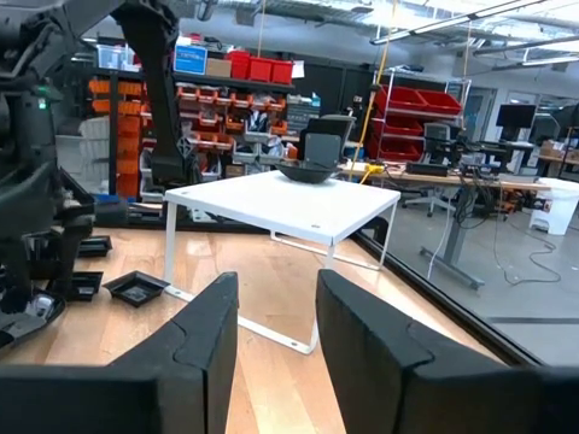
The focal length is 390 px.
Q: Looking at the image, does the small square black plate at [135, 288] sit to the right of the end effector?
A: nope
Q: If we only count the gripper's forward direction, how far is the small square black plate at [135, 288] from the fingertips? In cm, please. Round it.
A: 35 centimeters
